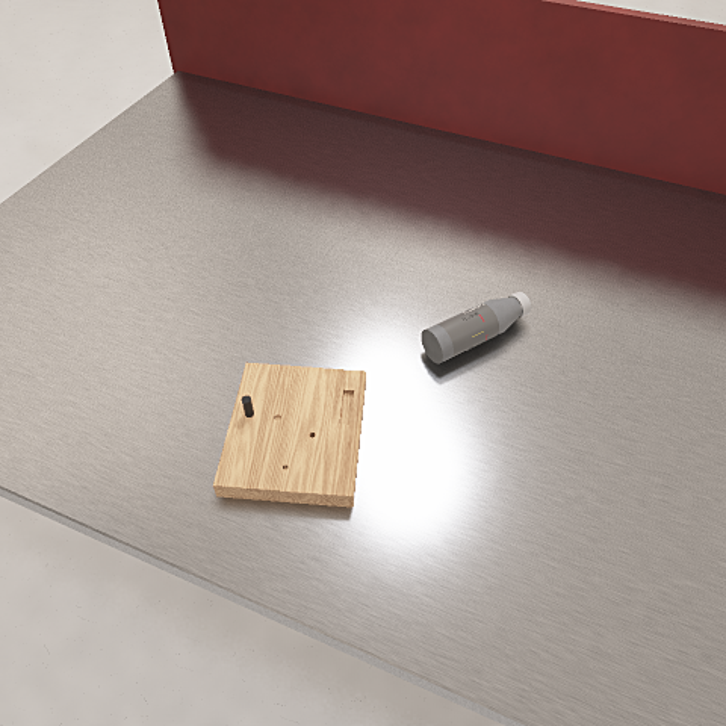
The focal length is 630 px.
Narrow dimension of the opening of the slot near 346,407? 1 cm
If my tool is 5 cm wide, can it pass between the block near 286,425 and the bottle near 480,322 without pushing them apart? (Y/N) Y
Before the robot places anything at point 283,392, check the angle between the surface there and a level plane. 0 degrees
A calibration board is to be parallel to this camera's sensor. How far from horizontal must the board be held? 40 degrees
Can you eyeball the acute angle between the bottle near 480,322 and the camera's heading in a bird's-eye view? 58 degrees
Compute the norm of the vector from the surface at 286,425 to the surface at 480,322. 25 cm
